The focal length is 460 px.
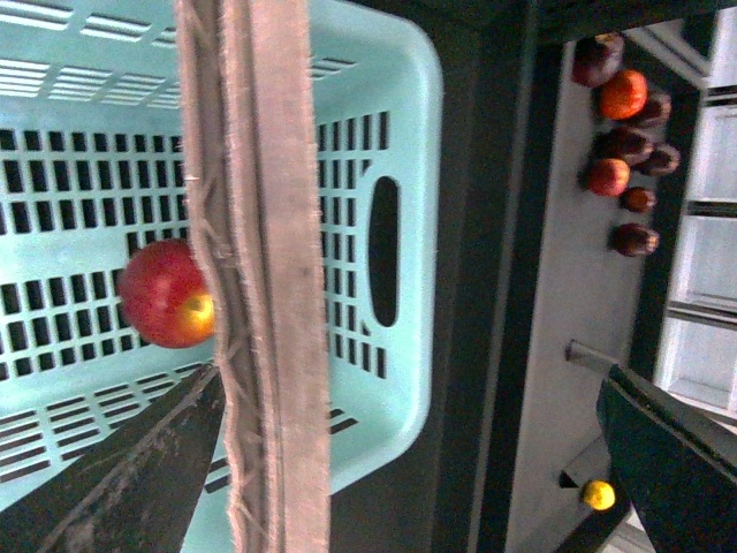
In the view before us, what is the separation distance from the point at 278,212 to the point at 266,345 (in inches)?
1.20

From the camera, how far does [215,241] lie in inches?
3.97

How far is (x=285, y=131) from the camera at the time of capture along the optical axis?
10.0cm

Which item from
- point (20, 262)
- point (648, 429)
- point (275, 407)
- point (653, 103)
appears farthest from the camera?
point (653, 103)

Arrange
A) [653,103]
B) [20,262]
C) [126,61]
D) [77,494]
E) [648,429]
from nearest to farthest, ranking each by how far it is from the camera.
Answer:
1. [77,494]
2. [648,429]
3. [126,61]
4. [20,262]
5. [653,103]

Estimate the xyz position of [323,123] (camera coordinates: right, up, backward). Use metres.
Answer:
(-0.034, 0.118, -0.344)

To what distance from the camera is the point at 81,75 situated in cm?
26.2

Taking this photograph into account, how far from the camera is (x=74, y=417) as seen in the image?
308mm

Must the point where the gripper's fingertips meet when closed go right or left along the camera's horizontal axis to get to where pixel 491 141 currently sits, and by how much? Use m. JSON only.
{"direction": "right", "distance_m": 0.150}

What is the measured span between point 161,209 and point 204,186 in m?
0.30

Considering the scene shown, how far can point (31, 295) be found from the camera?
0.32 m

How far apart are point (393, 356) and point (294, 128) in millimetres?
252

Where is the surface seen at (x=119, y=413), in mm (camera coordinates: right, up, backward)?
(-175, -92, -321)

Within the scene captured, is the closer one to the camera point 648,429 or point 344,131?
point 648,429

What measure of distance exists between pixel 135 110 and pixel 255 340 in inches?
12.06

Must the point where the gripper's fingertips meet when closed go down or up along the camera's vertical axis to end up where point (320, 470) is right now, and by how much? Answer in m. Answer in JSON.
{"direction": "down", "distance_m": 0.029}

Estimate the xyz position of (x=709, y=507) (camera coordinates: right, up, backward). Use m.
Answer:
(0.054, -0.035, -0.072)

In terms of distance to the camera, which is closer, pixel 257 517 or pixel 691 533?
pixel 691 533

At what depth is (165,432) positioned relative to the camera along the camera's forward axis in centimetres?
7.4

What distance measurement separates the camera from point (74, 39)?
21.4 centimetres

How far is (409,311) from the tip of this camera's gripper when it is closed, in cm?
21.3

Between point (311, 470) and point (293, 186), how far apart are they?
0.07 m

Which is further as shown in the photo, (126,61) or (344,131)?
(344,131)

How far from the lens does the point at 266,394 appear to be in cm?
10.8

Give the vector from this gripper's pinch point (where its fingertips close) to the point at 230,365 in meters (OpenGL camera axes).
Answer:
(-0.042, -0.001, -0.003)

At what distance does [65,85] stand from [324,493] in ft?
0.97

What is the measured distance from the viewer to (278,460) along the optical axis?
0.11m
